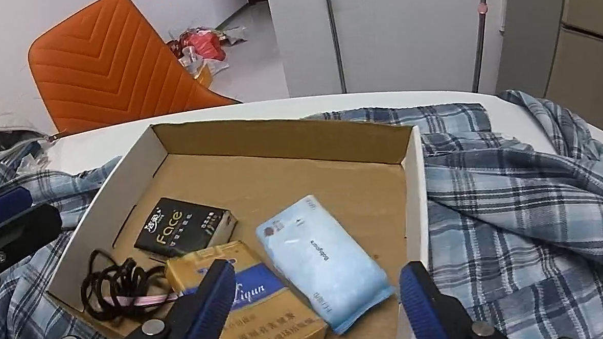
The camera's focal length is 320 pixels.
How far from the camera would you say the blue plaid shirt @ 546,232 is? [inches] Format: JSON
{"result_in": 6.4}
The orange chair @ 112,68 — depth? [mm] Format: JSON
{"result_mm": 680}
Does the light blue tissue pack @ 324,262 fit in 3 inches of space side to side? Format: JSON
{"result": true}
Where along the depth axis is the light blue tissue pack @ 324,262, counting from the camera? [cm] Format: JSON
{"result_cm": 16.5}
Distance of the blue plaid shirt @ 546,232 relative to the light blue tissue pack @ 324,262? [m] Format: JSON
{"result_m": 0.148}
